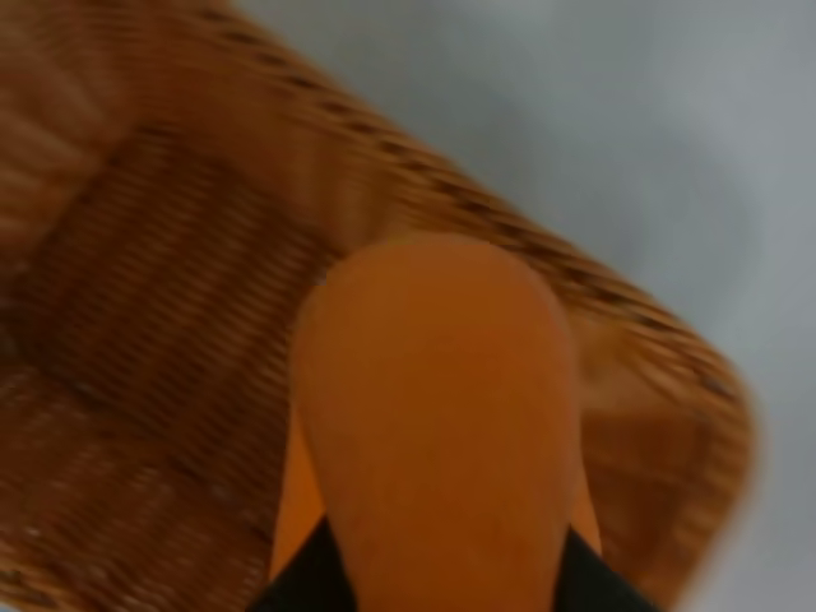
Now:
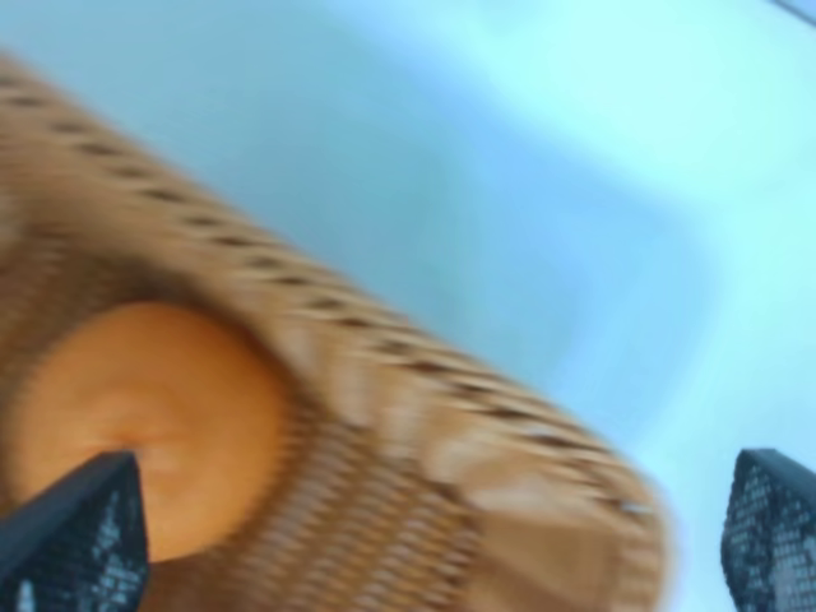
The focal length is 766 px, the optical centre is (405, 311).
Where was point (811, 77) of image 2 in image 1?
out of view
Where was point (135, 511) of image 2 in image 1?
on the gripper
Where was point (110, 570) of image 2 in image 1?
on the gripper
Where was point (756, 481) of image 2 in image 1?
on the gripper
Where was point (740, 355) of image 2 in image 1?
out of view
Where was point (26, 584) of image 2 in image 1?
on the gripper
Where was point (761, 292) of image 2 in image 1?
out of view
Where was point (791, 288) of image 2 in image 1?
out of view
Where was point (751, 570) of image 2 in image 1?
on the gripper
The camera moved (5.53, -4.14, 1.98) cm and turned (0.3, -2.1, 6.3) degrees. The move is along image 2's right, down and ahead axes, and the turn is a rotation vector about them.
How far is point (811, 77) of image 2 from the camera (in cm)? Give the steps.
Same point in image 1: out of view, so can't triangulate
Estimated depth ~ 29.5 cm
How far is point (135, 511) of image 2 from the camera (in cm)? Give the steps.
Same point in image 1: it moves with the camera, so can't triangulate
Estimated depth ~ 11.6 cm
